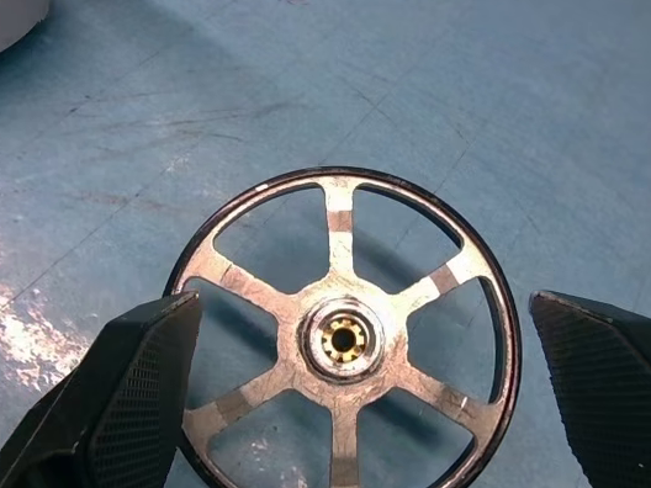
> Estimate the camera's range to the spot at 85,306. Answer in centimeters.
~12.8 centimeters
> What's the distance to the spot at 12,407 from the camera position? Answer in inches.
~4.4 inches
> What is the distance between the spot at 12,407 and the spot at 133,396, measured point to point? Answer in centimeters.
~6.8 centimeters
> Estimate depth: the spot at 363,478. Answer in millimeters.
~120 millimeters
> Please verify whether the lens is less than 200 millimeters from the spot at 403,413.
yes
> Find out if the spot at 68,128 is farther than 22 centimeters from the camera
no
